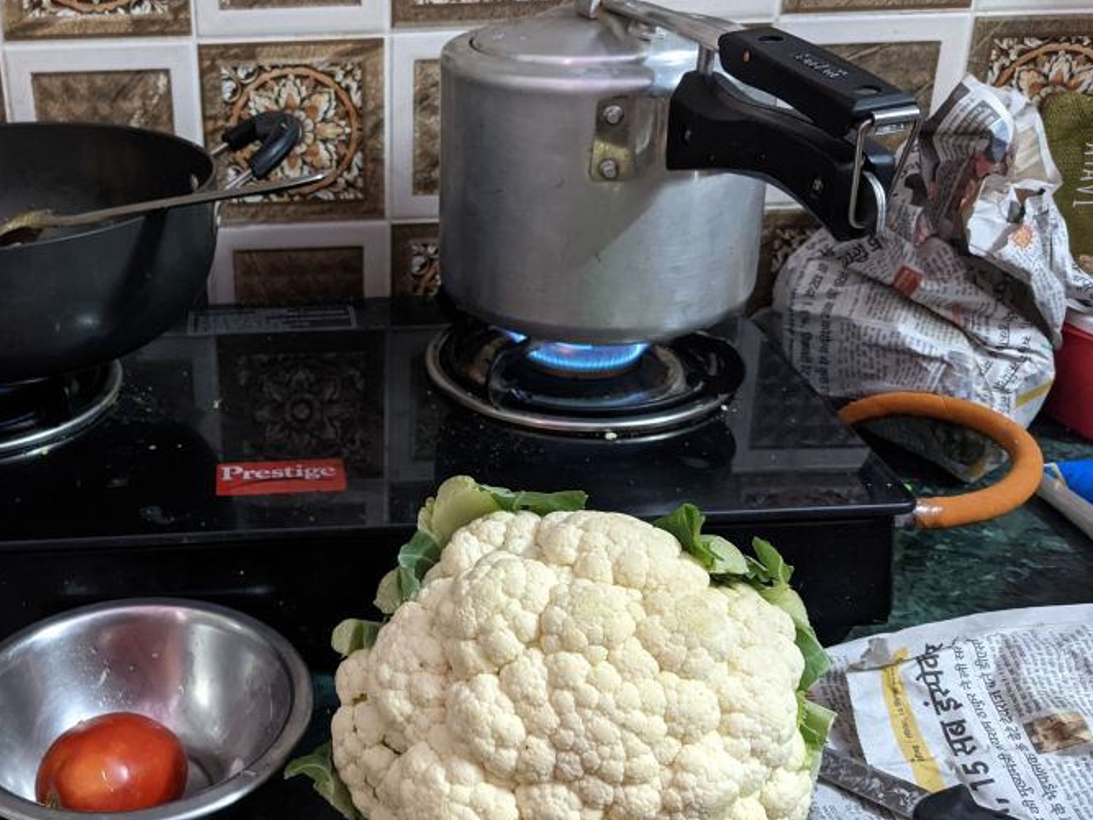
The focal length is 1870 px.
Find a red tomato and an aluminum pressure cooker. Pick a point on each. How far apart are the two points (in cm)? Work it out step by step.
Red tomato: at (112, 766), depth ~ 82.0 cm
Aluminum pressure cooker: at (643, 158), depth ~ 89.5 cm
Offset across the image ~ 36.9 cm
Depth offset = 89.5 - 82.0 = 7.5 cm
Distance = sqrt(offset across the image**2 + depth offset**2) = sqrt(36.9**2 + 7.5**2) = 37.7 cm
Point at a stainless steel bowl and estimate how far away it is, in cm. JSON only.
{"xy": [146, 678], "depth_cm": 88.6}
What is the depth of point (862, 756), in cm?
85.2
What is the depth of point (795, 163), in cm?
81.6
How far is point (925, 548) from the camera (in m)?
0.991
